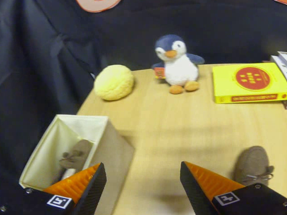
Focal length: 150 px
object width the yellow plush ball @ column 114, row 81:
15 cm
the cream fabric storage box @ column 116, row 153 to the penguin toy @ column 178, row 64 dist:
37 cm
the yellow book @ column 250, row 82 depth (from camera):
38 cm
